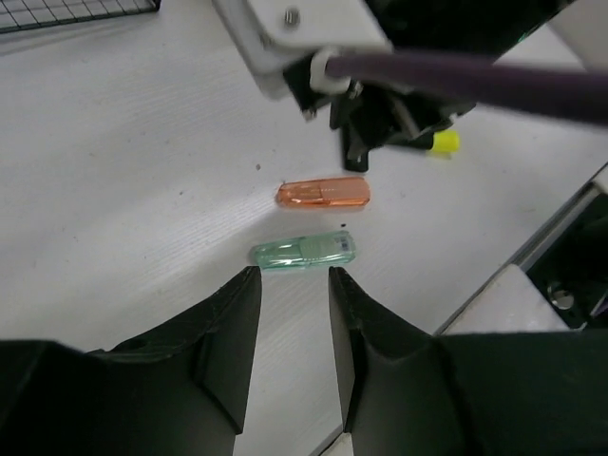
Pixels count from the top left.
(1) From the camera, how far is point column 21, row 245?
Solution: 25.0 cm.
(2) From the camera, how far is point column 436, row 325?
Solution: 32.4 cm.
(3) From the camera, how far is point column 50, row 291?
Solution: 24.6 cm.
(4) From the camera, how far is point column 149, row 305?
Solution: 26.1 cm.
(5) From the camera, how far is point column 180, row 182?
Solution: 30.1 cm.
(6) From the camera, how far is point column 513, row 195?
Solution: 41.5 cm.
